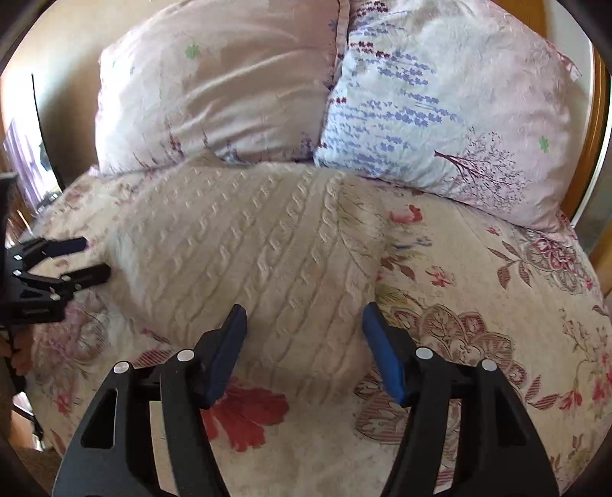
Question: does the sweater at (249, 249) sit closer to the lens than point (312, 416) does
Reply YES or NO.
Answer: NO

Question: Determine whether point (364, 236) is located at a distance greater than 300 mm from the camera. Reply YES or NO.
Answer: NO

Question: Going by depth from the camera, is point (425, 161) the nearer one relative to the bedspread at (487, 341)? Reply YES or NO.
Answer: NO

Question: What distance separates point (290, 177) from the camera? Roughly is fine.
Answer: 21 cm

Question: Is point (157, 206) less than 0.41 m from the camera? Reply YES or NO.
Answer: YES

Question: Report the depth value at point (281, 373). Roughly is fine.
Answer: 11 cm

